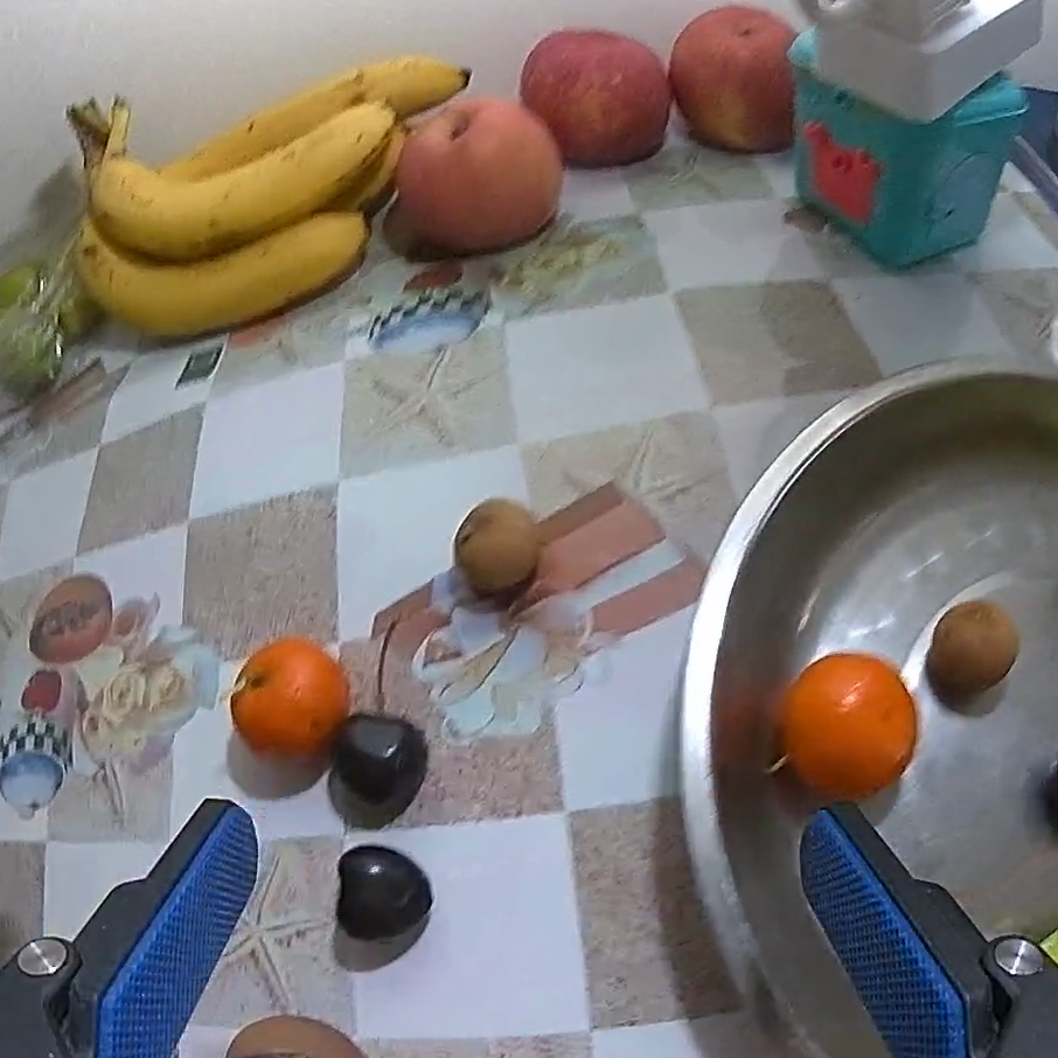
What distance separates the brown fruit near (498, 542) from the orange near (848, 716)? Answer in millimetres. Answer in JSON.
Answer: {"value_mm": 105}
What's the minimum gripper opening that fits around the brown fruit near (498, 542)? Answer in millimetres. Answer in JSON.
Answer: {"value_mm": 24}
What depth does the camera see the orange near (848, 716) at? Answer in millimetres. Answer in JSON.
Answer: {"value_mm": 154}
